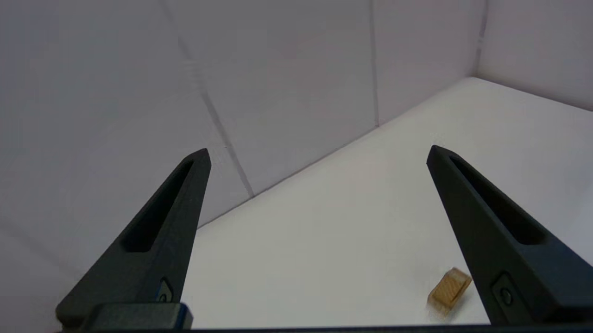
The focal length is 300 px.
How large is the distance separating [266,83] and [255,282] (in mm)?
397

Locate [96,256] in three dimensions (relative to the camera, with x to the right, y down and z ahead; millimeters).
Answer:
(-429, 180, 622)

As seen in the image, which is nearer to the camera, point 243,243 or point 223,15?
point 223,15

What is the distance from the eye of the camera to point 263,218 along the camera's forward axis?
2.272 ft

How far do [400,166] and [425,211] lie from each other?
0.145 m

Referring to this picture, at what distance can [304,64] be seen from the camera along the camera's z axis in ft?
2.068

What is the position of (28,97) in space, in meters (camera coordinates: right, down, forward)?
(-0.403, -0.108, 0.438)

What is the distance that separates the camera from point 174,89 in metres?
0.531

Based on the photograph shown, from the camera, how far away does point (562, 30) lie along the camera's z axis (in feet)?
2.324

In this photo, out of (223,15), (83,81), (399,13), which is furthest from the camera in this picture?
(399,13)

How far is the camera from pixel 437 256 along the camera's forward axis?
0.534 metres

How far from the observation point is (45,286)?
1.967 feet

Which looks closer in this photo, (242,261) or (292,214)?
(242,261)

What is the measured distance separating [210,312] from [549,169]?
0.739 metres

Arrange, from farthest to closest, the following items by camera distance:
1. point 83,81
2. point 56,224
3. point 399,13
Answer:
point 399,13
point 56,224
point 83,81

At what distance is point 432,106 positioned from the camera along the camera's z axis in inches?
33.99

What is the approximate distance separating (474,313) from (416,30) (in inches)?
24.93

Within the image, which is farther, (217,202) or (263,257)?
(217,202)

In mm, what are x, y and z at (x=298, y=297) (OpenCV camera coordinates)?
(-5, 228, 537)

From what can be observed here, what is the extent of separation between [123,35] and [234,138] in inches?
10.46

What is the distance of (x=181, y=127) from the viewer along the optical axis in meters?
0.573

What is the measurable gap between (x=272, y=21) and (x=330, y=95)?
0.725 feet

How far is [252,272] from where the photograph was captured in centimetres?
59.5
